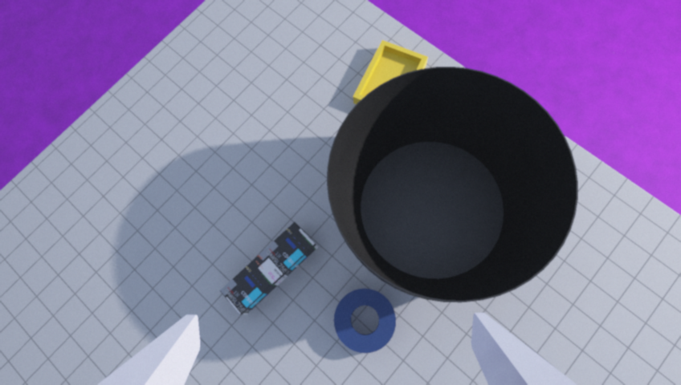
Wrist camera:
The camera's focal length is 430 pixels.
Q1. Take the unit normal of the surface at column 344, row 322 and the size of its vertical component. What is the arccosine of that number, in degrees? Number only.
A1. 0

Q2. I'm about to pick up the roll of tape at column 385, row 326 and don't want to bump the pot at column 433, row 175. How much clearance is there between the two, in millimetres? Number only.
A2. 24

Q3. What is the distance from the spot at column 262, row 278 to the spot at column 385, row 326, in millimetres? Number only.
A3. 147

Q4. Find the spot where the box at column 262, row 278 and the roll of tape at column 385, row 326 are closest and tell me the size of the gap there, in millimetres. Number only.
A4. 65

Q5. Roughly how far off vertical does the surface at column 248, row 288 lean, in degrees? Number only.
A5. 90

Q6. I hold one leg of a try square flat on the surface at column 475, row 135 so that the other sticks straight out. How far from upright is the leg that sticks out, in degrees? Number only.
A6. 68

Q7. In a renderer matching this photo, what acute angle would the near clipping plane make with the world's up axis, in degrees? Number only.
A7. 74

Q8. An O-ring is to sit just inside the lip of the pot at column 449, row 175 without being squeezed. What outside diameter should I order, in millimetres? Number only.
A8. 229

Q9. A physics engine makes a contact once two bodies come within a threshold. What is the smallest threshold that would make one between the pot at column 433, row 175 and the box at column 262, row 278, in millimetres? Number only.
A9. 43

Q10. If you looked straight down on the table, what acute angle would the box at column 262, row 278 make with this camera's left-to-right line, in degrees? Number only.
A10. 43

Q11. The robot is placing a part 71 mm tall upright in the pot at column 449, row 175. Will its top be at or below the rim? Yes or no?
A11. Yes.

